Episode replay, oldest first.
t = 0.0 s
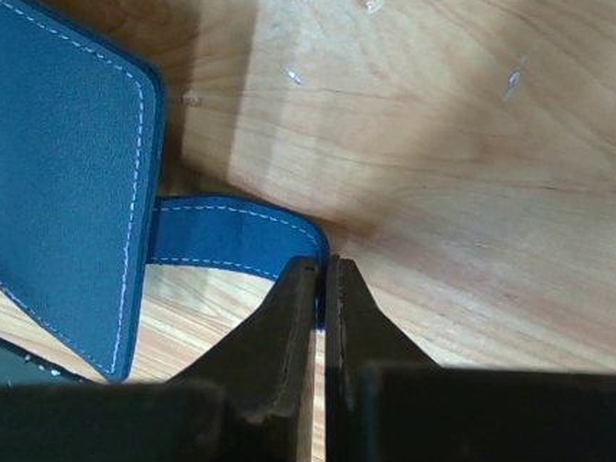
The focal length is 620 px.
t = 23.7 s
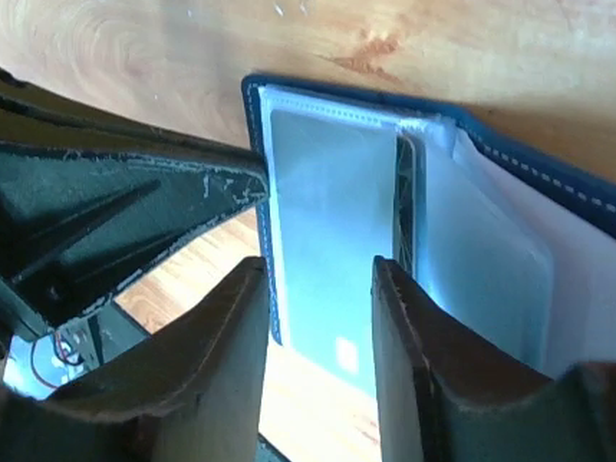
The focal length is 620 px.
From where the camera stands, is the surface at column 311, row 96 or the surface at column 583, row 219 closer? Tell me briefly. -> The surface at column 583, row 219 is nearer.
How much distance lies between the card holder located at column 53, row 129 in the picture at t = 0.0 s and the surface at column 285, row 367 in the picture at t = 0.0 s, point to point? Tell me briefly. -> That's roughly 9.0 centimetres.
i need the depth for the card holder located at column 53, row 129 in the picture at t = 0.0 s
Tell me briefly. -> Close to 14.0 centimetres.
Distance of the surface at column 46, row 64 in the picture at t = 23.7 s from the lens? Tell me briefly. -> Estimated at 33.1 centimetres.
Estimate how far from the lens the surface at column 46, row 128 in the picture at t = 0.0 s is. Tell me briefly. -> Somewhere near 14.2 centimetres.
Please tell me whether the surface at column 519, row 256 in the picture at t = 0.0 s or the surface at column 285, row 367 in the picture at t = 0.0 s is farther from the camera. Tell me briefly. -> The surface at column 519, row 256 in the picture at t = 0.0 s is further.
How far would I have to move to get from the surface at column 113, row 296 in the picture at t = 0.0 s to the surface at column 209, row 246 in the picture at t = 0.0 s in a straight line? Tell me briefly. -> approx 2.7 centimetres
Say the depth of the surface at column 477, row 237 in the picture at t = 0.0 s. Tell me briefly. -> Approximately 14.1 centimetres.
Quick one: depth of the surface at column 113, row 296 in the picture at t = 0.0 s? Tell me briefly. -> It's roughly 15.9 centimetres from the lens.
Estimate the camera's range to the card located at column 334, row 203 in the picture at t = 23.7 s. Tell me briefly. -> 18.1 centimetres, roughly.
